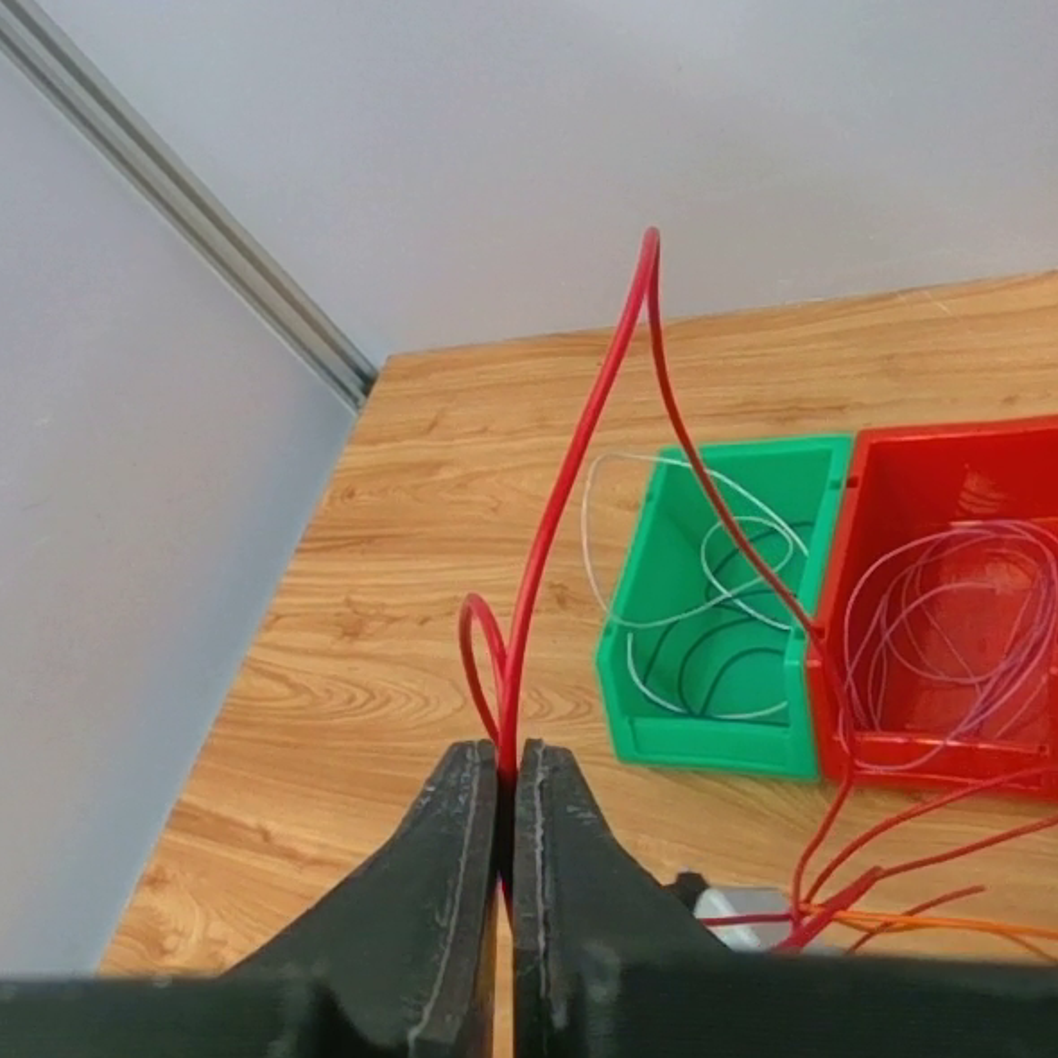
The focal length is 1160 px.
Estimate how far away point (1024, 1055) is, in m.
0.033
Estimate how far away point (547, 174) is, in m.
0.773
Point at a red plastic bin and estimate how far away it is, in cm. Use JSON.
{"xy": [942, 477], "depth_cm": 60.8}
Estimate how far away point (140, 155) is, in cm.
87.6
